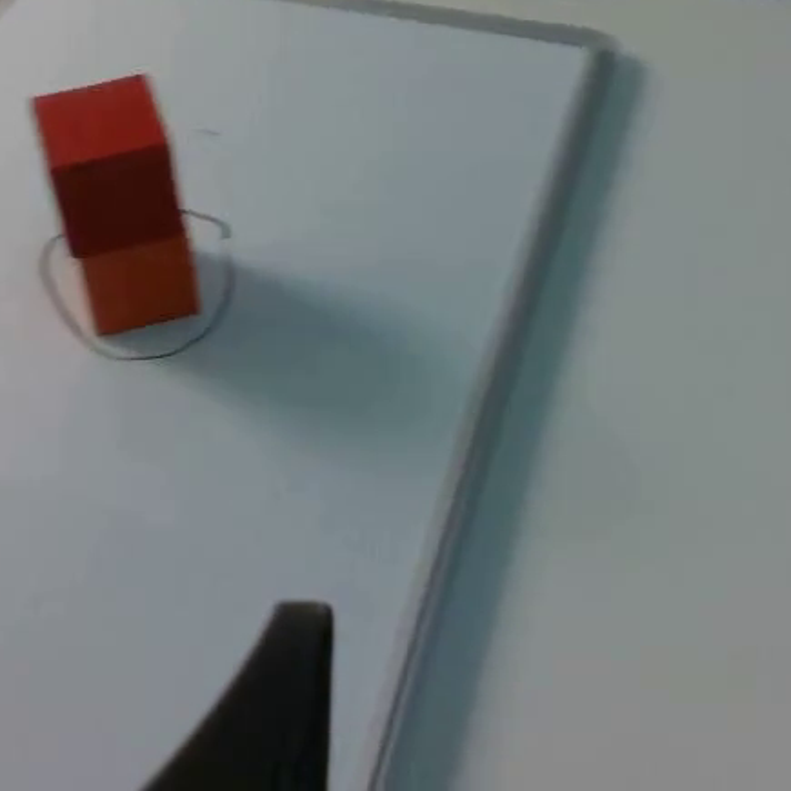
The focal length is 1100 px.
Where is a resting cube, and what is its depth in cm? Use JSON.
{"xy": [100, 131], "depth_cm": 45.1}
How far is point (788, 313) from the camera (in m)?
0.521
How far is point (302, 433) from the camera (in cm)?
47.5
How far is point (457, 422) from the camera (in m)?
0.477
